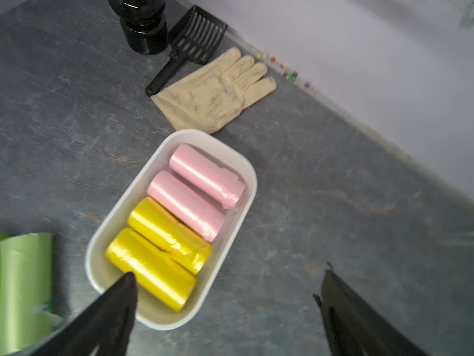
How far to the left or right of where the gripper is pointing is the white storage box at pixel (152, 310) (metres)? That's 0.098 metres left.
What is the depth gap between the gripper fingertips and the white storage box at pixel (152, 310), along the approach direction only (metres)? The white storage box at pixel (152, 310): 0.098 metres.
